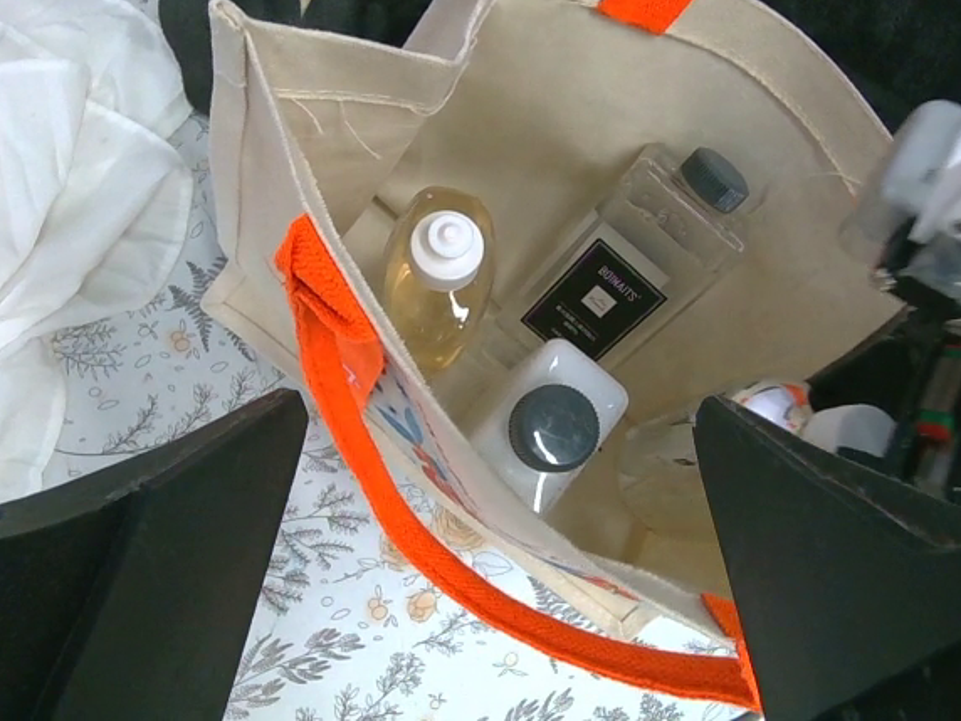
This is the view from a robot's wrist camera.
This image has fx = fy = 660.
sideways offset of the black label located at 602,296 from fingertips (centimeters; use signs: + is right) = +5.7
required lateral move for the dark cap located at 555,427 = right
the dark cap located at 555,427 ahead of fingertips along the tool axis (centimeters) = 5.3
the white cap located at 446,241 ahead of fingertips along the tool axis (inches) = 4.4
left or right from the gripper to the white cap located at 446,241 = left
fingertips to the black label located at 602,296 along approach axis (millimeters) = 168
